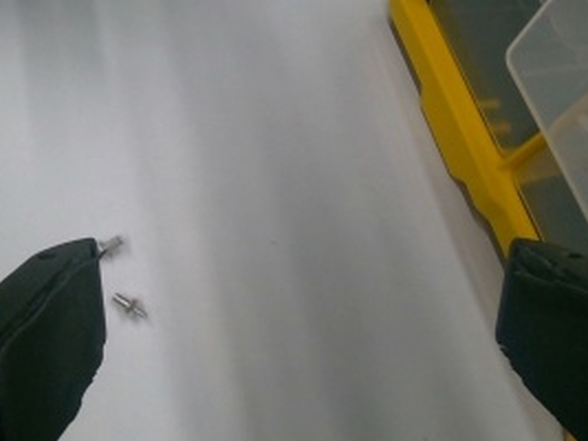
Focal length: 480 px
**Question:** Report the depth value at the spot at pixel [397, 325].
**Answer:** Approximately 235 millimetres.

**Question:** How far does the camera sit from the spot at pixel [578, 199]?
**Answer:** Approximately 216 millimetres.

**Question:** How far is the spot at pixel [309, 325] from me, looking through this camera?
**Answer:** Approximately 224 millimetres.

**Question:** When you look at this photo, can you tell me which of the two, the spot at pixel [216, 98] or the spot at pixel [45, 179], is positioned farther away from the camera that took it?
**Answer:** The spot at pixel [216, 98].

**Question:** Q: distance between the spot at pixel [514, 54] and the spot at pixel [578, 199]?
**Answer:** Approximately 72 millimetres.

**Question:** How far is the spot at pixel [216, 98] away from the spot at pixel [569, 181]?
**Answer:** Approximately 176 millimetres.

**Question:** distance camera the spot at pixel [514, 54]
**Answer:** Approximately 228 millimetres.

